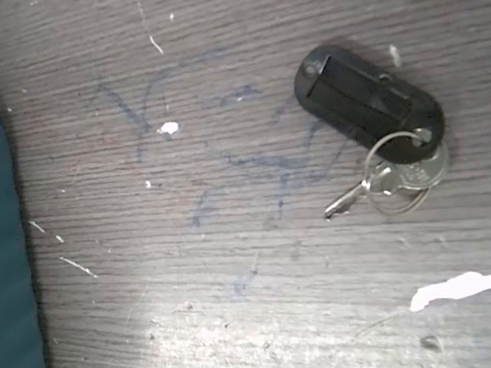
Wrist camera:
Pushed sideways the short way to the frame's border, which border does the black-tagged key at (355, 96) hit, right or left?
Options: right | left
right

Does a rightward nudge carry the black-tagged key at (355, 96) toward the centre or away from the centre of the image?
Options: toward the centre | away from the centre
away from the centre

